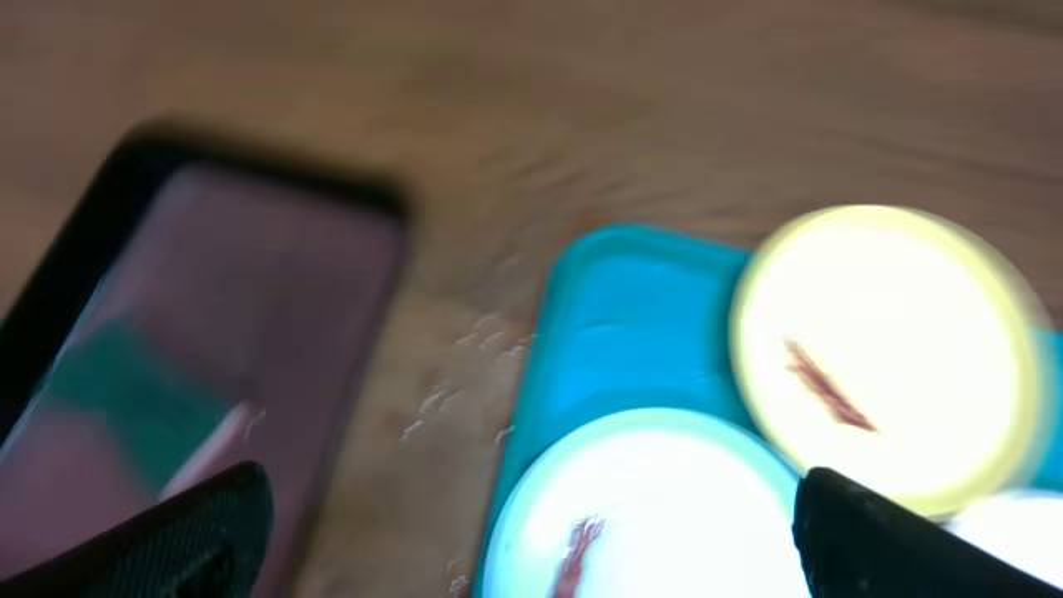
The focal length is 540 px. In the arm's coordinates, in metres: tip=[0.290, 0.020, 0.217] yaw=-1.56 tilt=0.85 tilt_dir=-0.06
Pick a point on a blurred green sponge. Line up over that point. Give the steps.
Blurred green sponge: pixel (123, 407)
Going straight down, the gripper lands at: (498, 513)
Gap right in the picture ~ -0.214 m
Gap up in the picture ~ 0.052 m
Picture right, in the arm's axes = (cos(yaw), sin(yaw)) = (cos(-1.56), sin(-1.56)) = (0.011, -1.000)
Picture up, in the arm's axes = (-sin(yaw), cos(yaw)) = (1.000, 0.011)
Move = gap right * picture right + gap up * picture up = -0.214 * (0.011, -1.000) + 0.052 * (1.000, 0.011) = (0.050, 0.215) m
Target = tip + move = (0.290, 0.020) + (0.050, 0.215) = (0.340, 0.235) m
Length of the move = sqrt(0.050**2 + 0.215**2) = 0.221 m
Already lined up (within 0.02 m)? 0.221 >= 0.02, so no
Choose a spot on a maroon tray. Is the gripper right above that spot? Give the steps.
Maroon tray: pixel (249, 284)
Going straight down, the gripper lands at: (498, 513)
Gap right in the picture ~ -0.159 m
Gap up in the picture ~ 0.130 m
Picture right, in the arm's axes = (cos(yaw), sin(yaw)) = (cos(-1.56), sin(-1.56)) = (0.011, -1.000)
Picture up, in the arm's axes = (-sin(yaw), cos(yaw)) = (1.000, 0.011)
Move = gap right * picture right + gap up * picture up = -0.159 * (0.011, -1.000) + 0.130 * (1.000, 0.011) = (0.128, 0.160) m
Target = tip + move = (0.290, 0.020) + (0.128, 0.160) = (0.418, 0.180) m
Length of the move = sqrt(0.128**2 + 0.160**2) = 0.205 m
Lined up (within 0.02 m)? 0.205 >= 0.02, so no
